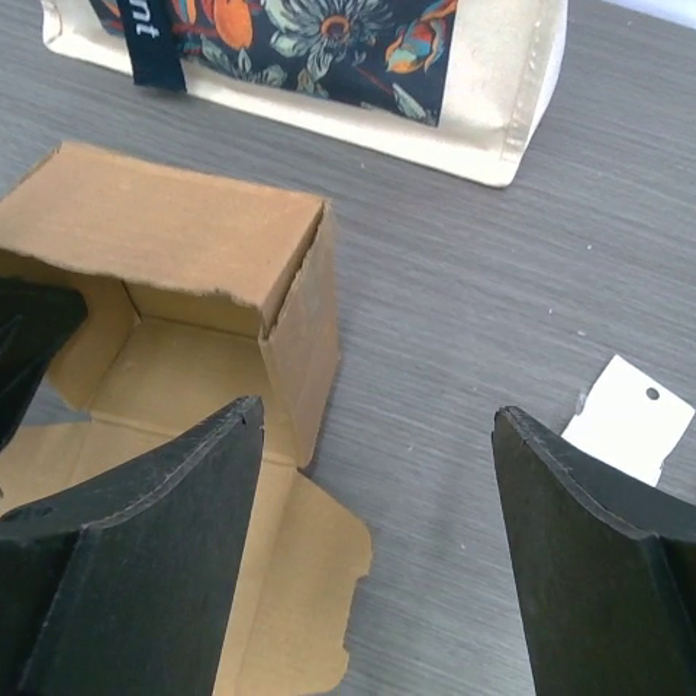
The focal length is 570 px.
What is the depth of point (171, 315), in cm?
29.6
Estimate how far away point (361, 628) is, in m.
0.250
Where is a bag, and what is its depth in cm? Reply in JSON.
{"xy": [434, 83], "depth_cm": 32.8}
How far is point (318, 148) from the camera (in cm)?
37.4
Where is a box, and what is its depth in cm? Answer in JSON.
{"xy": [205, 279], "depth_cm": 17.6}
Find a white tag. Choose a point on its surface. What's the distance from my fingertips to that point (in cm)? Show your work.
Where the fingertips would meet: pixel (375, 416), depth ~ 14.9 cm
White tag: pixel (631, 424), depth ~ 30.0 cm
Ahead = object depth - fingertip depth = 30.0 - 14.9 = 15.1 cm
Right of the fingertips ~ 13.3 cm
Down from the fingertips ~ 2.3 cm
Distance = sqrt(ahead**2 + right**2 + down**2) = sqrt(15.1**2 + 13.3**2 + 2.3**2) = 20.3 cm
